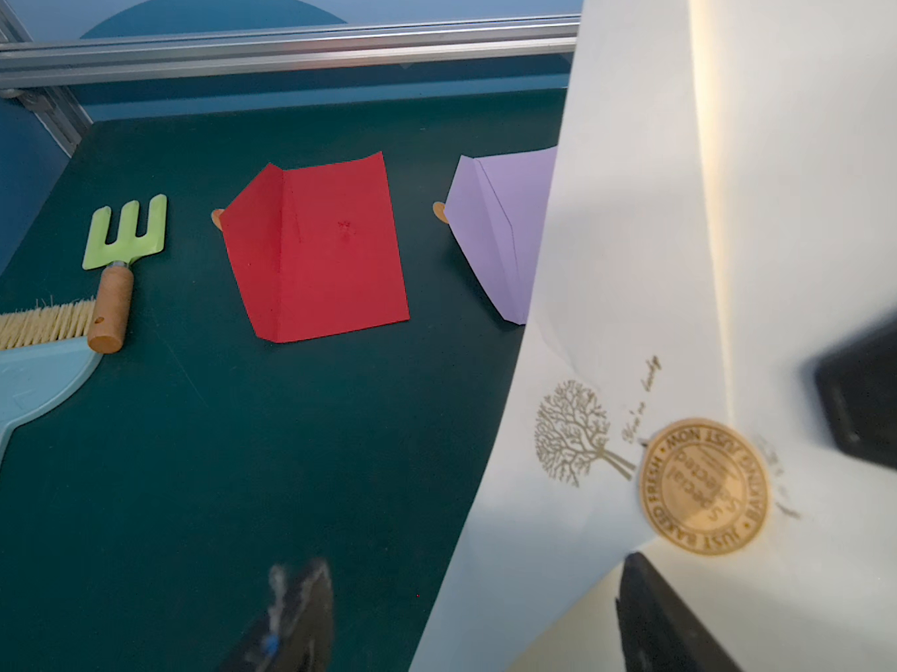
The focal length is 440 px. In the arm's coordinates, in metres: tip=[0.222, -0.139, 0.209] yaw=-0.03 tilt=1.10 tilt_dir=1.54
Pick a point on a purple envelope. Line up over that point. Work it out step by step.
Purple envelope: pixel (498, 194)
Spot straight below the gripper: (470, 623)
Error right in the image ≈ 0.028 m
Error up in the image ≈ 0.341 m
Image right, in the arm's axes = (cos(yaw), sin(yaw)) = (cos(-0.03), sin(-0.03)) = (1.000, -0.030)
Image up, in the arm's axes = (-sin(yaw), cos(yaw)) = (0.030, 1.000)
Move = error right × image right + error up × image up = 0.028 × (1.000, -0.030) + 0.341 × (0.030, 1.000) = (0.038, 0.340) m
Target = tip + move = (0.222, -0.139) + (0.038, 0.340) = (0.260, 0.201) m
Distance to move = √(0.038² + 0.340²) = 0.342 m
Already lined up (within 0.02 m)? 0.342 ≥ 0.02, so no
